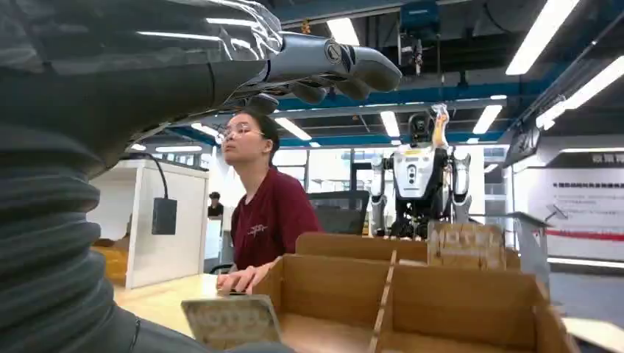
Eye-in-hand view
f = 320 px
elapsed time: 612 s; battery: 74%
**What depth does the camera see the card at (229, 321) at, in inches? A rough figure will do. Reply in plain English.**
Its depth is about 6 inches.

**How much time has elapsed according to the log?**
The elapsed time is 612 s.

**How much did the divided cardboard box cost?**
The photo doesn't show what the cardboard box cost, so I can't tell.

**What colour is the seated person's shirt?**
Dark red, or maroon

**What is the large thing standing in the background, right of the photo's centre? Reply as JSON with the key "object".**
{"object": "humanoid robot"}

